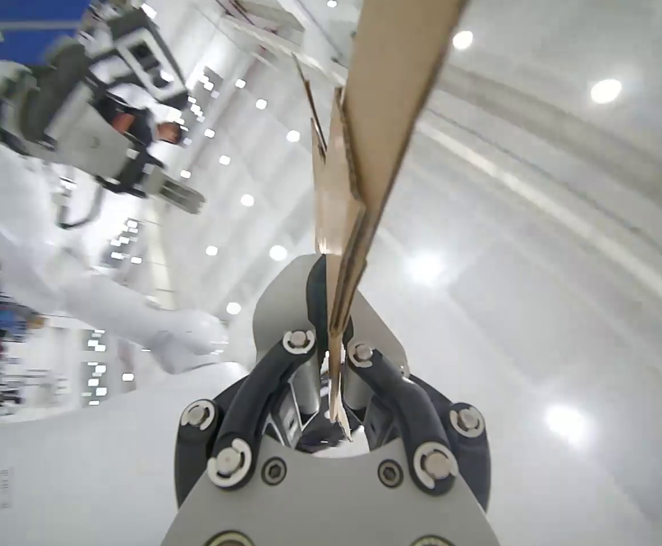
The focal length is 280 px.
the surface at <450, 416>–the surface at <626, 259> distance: 3.89 m.
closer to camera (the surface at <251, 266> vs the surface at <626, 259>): The surface at <626, 259>.
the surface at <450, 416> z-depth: 0.07 m.
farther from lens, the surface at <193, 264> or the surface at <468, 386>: The surface at <193, 264>.
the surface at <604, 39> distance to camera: 2.47 m.
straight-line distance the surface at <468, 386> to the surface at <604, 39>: 4.09 m.
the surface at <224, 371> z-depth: 0.48 m.
